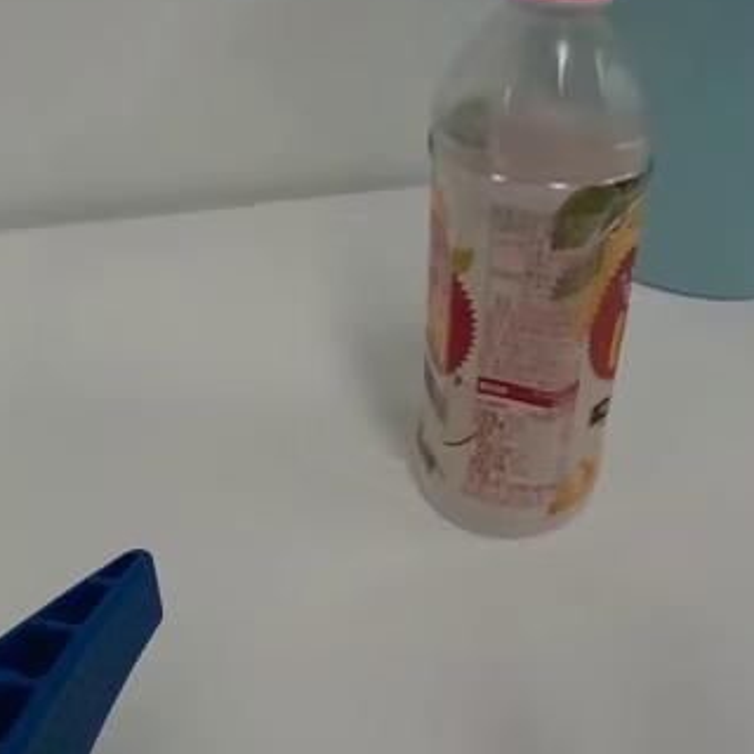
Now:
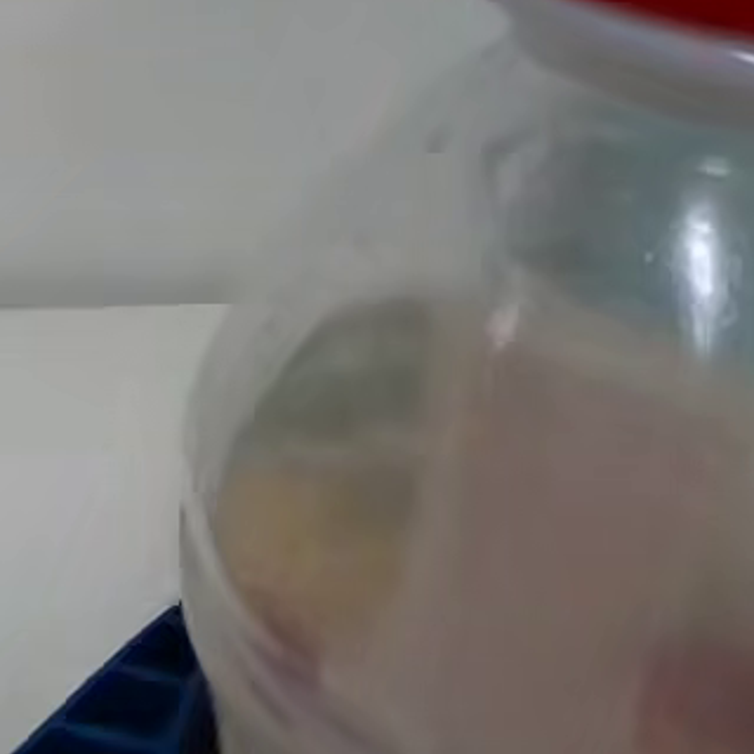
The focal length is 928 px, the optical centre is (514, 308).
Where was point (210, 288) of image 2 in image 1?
[331, 185]
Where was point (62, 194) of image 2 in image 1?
[242, 131]
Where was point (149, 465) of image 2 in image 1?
[324, 272]
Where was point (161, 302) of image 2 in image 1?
[301, 197]
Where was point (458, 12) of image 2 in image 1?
out of view
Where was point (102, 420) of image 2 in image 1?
[290, 254]
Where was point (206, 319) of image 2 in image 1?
[332, 202]
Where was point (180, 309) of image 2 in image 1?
[315, 199]
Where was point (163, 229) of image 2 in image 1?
[301, 148]
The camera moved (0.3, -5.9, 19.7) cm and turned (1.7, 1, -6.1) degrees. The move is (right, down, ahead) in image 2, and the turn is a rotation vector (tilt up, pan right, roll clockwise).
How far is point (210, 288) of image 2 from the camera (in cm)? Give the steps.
In image 1: (331, 185)
Lens distortion: small
With the camera's turn undone = (331, 185) rotated by (-1.7, -1, 6.1) degrees = (328, 193)
Shift in x = 328 - 210 = 118 px
Pixels from centre = 328 - 514 = -186 px
Depth = (focal length × move right - pixels from centre × move ahead) / shift = (928 × 0.3 - (-186) × 19.7) / 118 = (278.4 - (-3664.2)) / 118 = 3942.6 / 118 = 33.4 cm
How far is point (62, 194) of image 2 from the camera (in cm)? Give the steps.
In image 1: (242, 131)
Lens distortion: small
With the camera's turn undone = (242, 131) rotated by (-1.7, -1, 6.1) degrees = (245, 130)
Shift in x = 245 - 62 = 183 px
Pixels from centre = 245 - 514 = -269 px
Depth = (focal length × move right - pixels from centre × move ahead) / shift = (928 × 0.3 - (-269) × 19.7) / 183 = (278.4 - (-5299.3)) / 183 = 5577.7 / 183 = 30.5 cm
